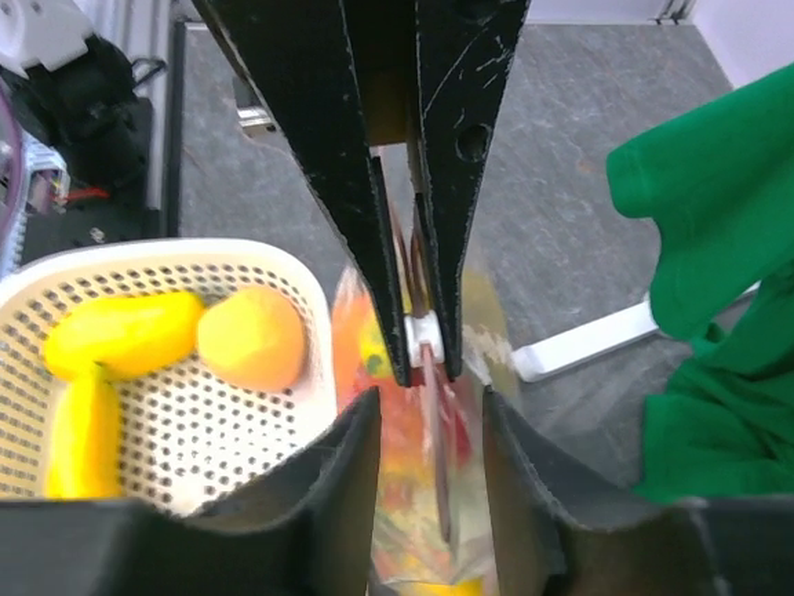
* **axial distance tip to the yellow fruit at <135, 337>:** 18.0 centimetres
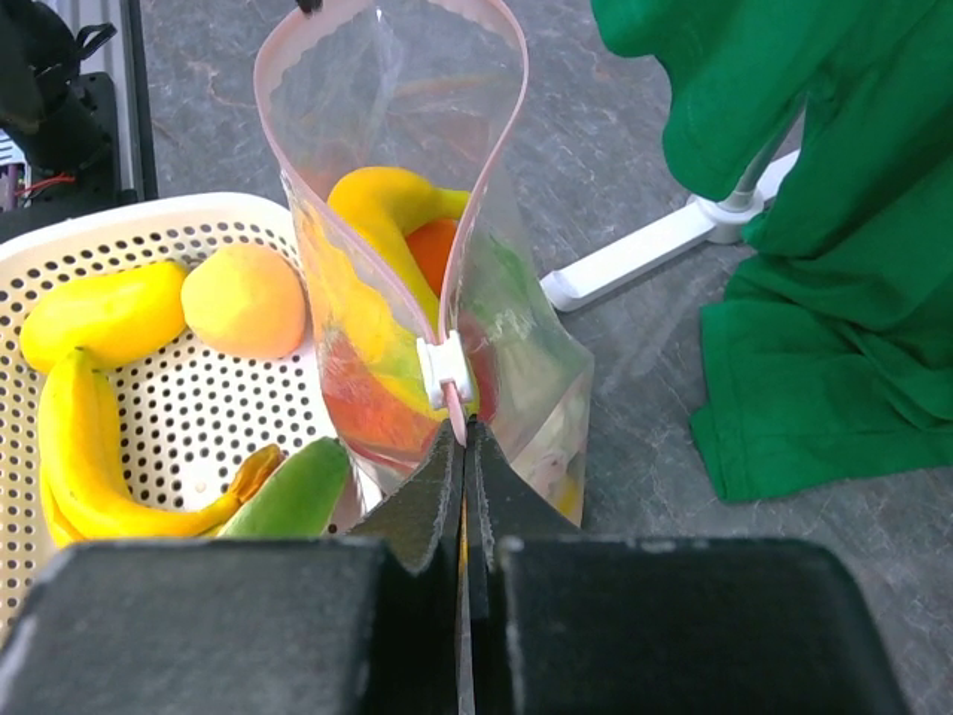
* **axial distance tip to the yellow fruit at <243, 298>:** 19.9 centimetres
